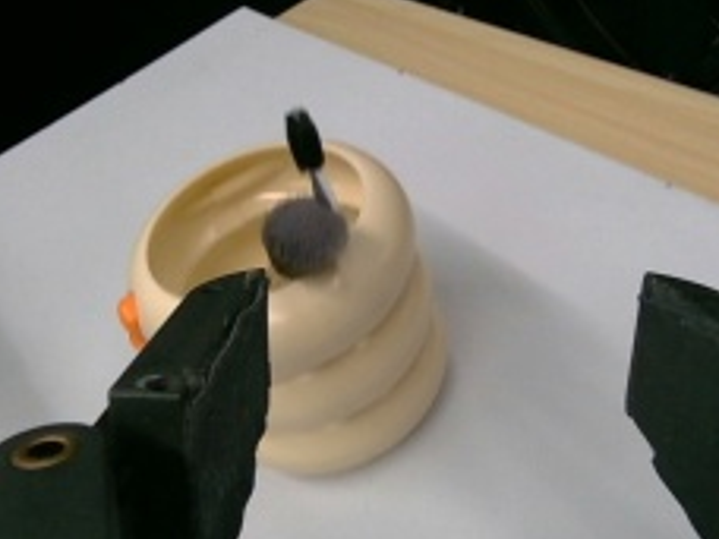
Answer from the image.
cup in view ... yes
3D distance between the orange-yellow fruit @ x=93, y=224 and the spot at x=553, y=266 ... no orange-yellow fruit in view
